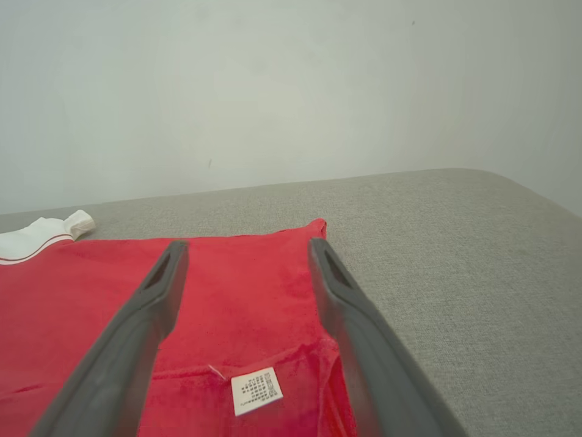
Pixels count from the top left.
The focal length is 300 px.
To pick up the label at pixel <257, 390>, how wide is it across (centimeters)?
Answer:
Around 2.7 cm.
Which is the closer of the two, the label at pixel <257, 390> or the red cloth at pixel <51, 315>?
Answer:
The label.
